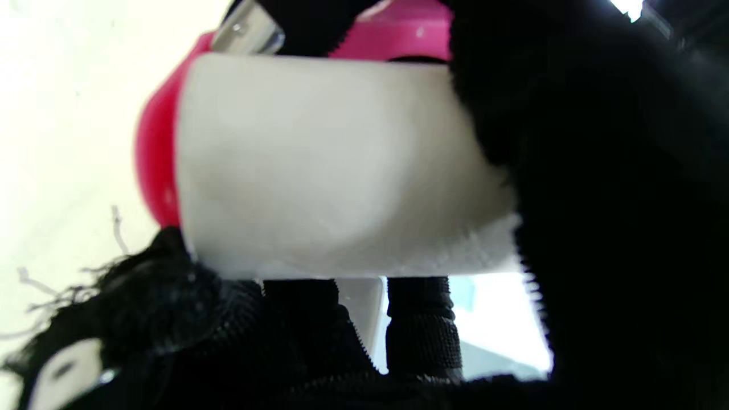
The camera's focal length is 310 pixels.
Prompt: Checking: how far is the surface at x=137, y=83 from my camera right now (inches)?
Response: 9.7

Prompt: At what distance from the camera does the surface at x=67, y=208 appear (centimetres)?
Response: 23.4

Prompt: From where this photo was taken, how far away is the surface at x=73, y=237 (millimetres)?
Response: 256

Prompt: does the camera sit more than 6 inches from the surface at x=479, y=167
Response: no

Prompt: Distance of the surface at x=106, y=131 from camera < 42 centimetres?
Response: yes

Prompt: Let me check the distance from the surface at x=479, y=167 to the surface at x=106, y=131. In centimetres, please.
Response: 28.0

